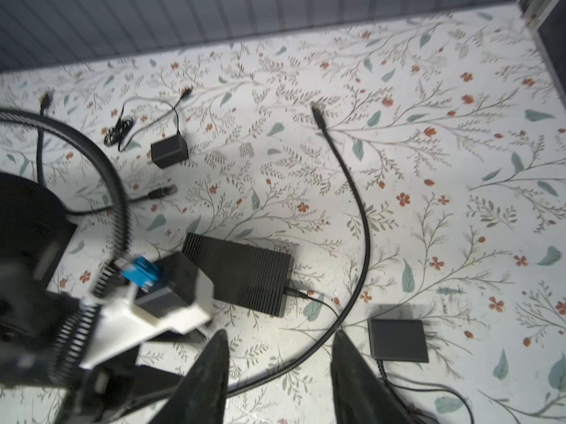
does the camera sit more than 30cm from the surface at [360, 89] yes
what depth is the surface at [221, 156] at ~37.6cm
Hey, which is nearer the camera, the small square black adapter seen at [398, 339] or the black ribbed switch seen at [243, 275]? the small square black adapter
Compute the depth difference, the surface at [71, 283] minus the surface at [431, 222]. ~5.2cm
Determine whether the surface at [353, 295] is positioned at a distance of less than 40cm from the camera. yes
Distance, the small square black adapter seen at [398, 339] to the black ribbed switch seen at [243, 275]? ~17.0cm
